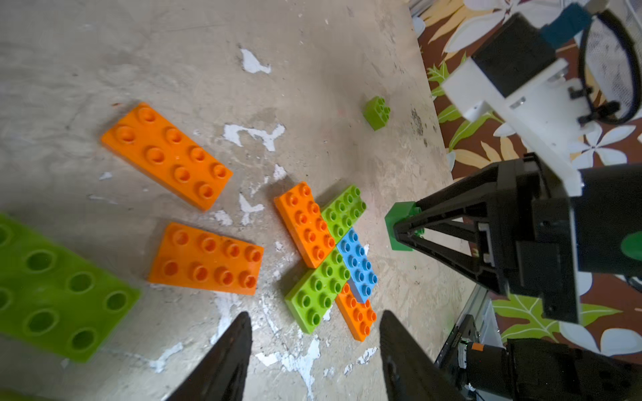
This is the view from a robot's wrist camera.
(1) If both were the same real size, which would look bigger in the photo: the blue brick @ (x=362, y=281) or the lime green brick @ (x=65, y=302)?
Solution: The lime green brick
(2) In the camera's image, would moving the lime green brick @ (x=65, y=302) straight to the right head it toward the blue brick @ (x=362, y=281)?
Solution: Yes
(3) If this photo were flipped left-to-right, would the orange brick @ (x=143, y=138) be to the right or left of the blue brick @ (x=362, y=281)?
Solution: Right
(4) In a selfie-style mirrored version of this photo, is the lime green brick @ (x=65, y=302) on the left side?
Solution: No
